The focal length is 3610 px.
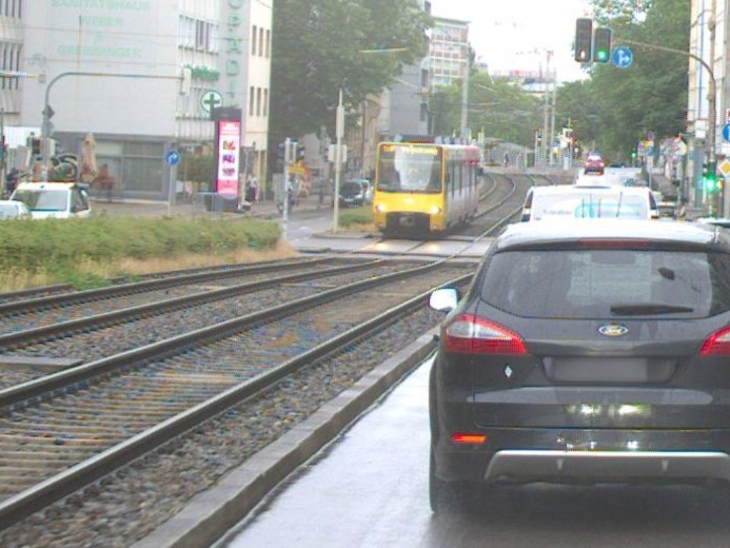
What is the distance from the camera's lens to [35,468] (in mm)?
21023

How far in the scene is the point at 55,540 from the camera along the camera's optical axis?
53.6 ft

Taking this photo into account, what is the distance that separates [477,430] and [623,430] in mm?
685

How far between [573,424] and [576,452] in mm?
135

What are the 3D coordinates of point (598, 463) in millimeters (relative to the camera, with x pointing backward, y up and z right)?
(-16510, -859, 1068)

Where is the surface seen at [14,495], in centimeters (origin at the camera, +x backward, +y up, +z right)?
(-1914, -116, -184)

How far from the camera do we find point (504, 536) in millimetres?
16549

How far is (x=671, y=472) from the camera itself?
649 inches

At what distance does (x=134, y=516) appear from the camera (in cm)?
1716

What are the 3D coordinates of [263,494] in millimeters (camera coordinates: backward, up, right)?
(-17829, -1076, -495)

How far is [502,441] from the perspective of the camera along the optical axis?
16.7 m

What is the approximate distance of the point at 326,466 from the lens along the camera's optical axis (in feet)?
68.5

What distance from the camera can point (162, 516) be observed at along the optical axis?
16979 mm

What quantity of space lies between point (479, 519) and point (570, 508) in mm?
783

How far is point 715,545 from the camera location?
16.5m
